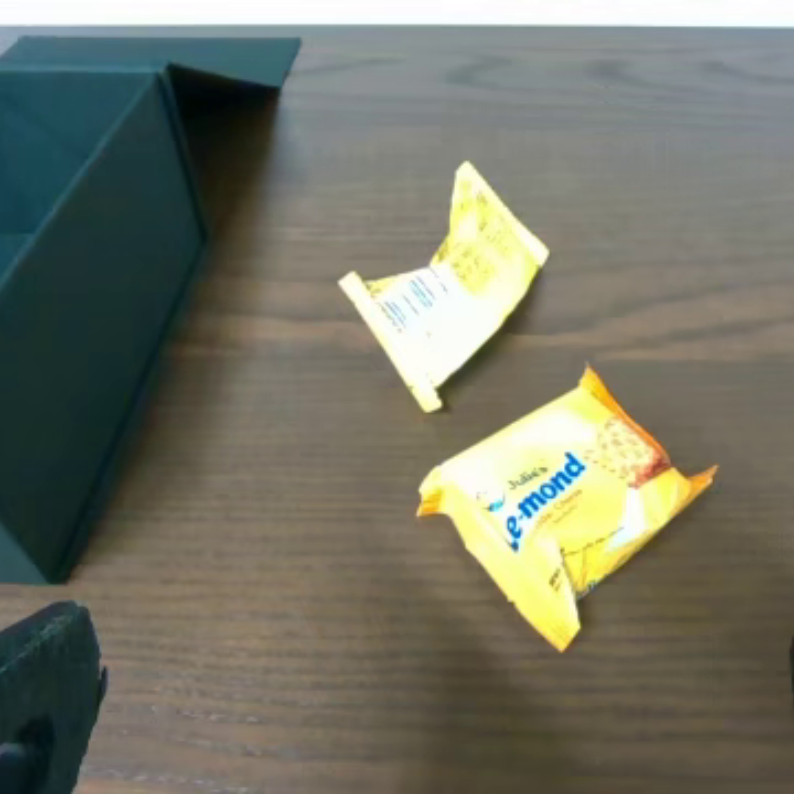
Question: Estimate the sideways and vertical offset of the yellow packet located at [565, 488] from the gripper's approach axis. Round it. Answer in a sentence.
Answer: Shift 4 cm to the right and 4 cm down.

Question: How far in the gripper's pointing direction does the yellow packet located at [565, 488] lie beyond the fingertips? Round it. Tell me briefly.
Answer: Looks like 10 cm.

